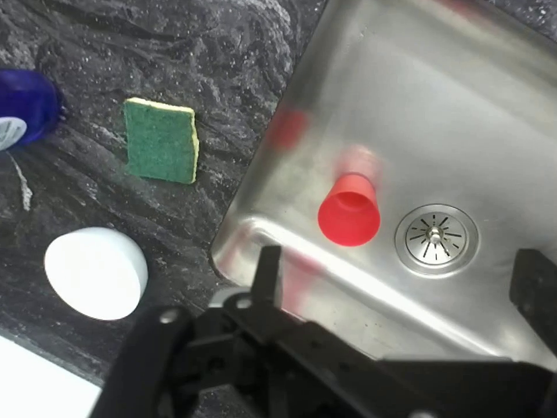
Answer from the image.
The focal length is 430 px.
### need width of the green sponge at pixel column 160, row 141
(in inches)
3.0 in

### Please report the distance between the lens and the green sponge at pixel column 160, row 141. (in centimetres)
43.4 cm

